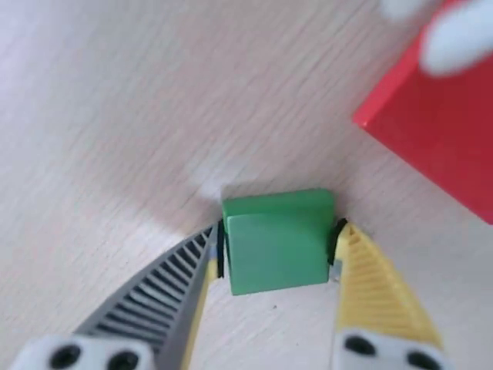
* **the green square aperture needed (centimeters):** 4
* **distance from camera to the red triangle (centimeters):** 11
